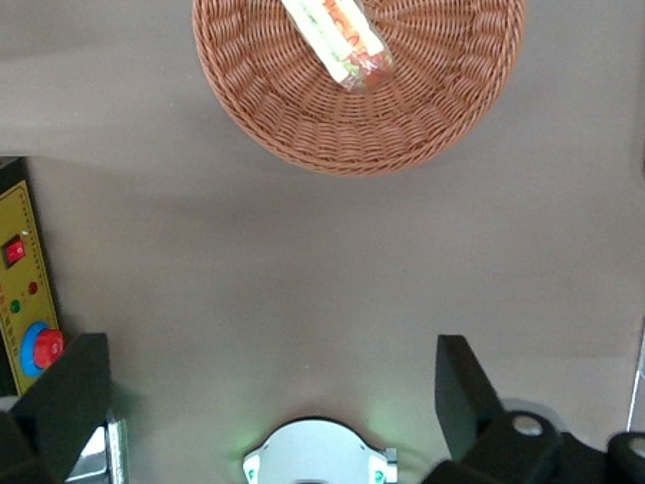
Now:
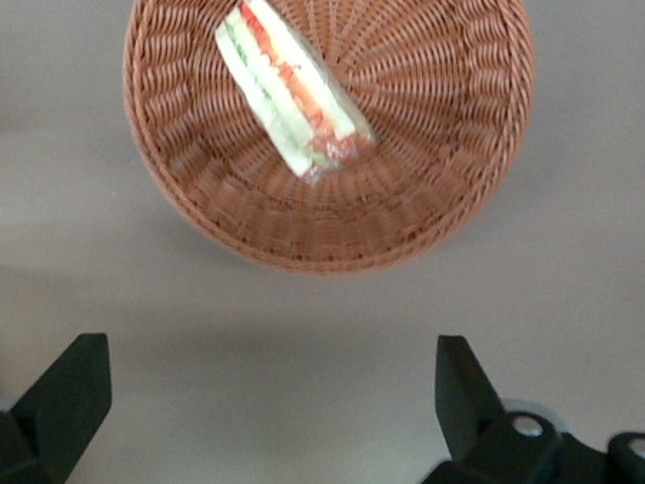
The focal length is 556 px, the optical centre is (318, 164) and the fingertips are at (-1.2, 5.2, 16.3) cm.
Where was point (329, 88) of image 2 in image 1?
[364, 16]
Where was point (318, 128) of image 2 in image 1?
[355, 46]
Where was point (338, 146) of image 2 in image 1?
[370, 60]
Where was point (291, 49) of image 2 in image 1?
out of view
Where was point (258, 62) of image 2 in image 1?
out of view
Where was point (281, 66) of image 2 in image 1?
out of view
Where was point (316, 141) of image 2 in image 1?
[353, 55]
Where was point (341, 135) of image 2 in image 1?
[373, 52]
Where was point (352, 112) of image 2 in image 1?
[379, 38]
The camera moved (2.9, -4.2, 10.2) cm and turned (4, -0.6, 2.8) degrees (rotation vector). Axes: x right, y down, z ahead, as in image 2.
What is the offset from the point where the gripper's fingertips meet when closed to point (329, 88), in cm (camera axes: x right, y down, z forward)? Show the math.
Match in image 1: (364, 16)
Lens distortion: small
Without the rotation = (364, 16) rotated by (-4, 0.6, -2.8) degrees = (363, 55)
Shift in x = 363 − 329 = 34 px
Pixels from centre = 363 − 318 = 45 px
Depth = (focal length × move right − pixels from centre × move ahead) ÷ shift = (556 × 2.9 − 45 × 10.2) ÷ 34 = (1612.4 − 459) ÷ 34 = 1153.4 ÷ 34 = 33.9 cm
Right of the camera = (x − centre x) × depth ÷ focal length = (329 − 318) × 33.9 ÷ 556 = 0.7 cm
Down from the camera = (y − centre y) × depth ÷ focal length = (88 − 164) × 33.9 ÷ 556 = -4.6 cm
From the fingertips = (right, down, depth) − fingertips = (0.7, -4.6, 33.9) − (-1.2, 5.2, 16.3) = (1.9, -9.8, 17.6) cm
Between the fingers? no
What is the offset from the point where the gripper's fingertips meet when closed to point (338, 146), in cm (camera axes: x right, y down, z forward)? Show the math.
Match in image 1: (370, 60)
Lens distortion: small
Without the rotation = (370, 60) rotated by (-4, 0.6, -2.8) degrees = (371, 97)
Shift in y = 97 − 146 = -49 px
Pixels from centre = 97 − 164 = -67 px
Depth = (focal length × move down − pixels from centre × move ahead) ÷ shift = (556 × (-4.2) − (-67) × 10.2) ÷ (-49) = (-2335.2 − (-683.4)) ÷ (-49) = -1651.8 ÷ (-49) = 33.7 cm
Right of the camera = (x − centre x) × depth ÷ focal length = (338 − 318) × 33.7 ÷ 556 = 1.2 cm
Down from the camera = (y − centre y) × depth ÷ focal length = (146 − 164) × 33.7 ÷ 556 = -1.1 cm
From the fingertips = (right, down, depth) − fingertips = (1.2, -1.1, 33.7) − (-1.2, 5.2, 16.3) = (2.4, -6.3, 17.4) cm
Between the fingers? no
